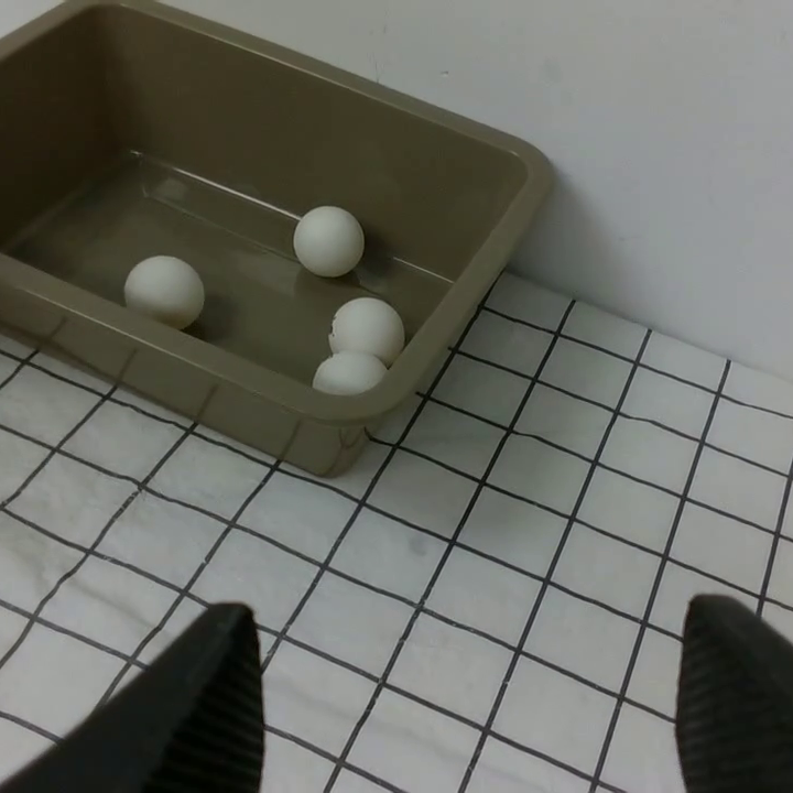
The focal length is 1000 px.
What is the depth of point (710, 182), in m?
0.510
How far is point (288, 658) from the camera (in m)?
0.425
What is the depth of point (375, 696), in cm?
41.8
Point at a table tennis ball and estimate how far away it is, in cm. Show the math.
Position in the image: (162, 282)
Opposite edges: (130, 272), (203, 306)
Size in pixels = sqrt((203 - 130)^2 + (306 - 272)^2) = 81 px
True size ≈ 4.1 cm
Distance from the camera = focal length * true size / size in pixels = 1000 * 4.1 / 81 = 50.6 cm
